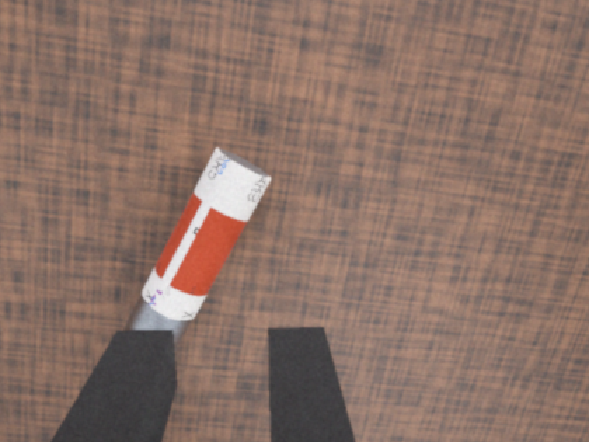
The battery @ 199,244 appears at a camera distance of 0.14 m.
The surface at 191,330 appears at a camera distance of 0.17 m.
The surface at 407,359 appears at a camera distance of 0.18 m.
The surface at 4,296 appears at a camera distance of 0.15 m.
